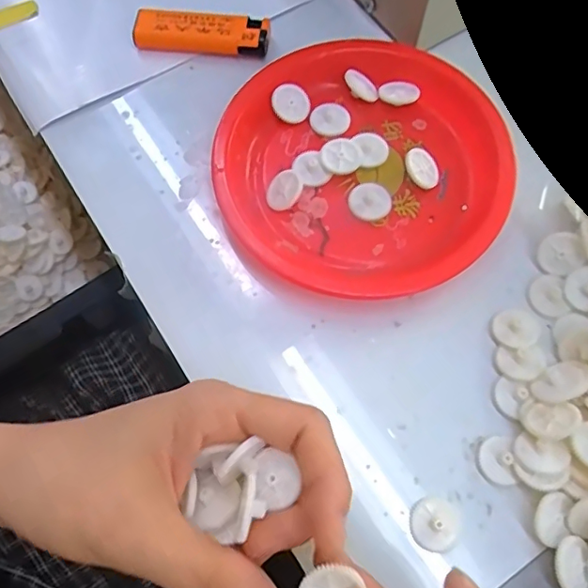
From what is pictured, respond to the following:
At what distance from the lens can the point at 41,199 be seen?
0.467 metres

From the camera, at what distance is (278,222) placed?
0.291 meters

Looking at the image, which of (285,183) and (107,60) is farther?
(107,60)

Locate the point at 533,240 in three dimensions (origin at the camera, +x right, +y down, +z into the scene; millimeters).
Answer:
(121, -27, 274)

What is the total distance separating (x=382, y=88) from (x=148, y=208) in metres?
0.148

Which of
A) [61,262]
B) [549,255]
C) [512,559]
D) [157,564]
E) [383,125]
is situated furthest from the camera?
[61,262]

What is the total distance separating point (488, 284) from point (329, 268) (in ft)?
0.264

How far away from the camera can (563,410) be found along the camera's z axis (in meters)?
0.236

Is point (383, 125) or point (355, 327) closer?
point (355, 327)

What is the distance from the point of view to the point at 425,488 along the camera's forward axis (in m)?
0.240

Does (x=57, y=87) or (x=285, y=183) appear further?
(x=57, y=87)

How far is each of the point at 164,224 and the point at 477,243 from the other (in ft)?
0.531

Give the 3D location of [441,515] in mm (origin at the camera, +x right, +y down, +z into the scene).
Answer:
(64, 95, 234)

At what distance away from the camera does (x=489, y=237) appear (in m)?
0.269

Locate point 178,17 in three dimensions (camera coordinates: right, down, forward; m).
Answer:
(-0.068, -0.164, 0.323)

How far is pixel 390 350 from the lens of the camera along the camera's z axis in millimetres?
265

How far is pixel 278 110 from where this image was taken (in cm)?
30.3

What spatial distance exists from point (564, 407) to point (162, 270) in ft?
0.657

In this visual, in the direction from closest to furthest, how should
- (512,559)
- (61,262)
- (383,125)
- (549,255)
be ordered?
1. (512,559)
2. (549,255)
3. (383,125)
4. (61,262)

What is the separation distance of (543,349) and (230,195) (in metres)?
0.168

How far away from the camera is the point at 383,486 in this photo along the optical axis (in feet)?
0.792

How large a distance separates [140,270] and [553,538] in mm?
226

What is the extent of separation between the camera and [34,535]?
0.180m
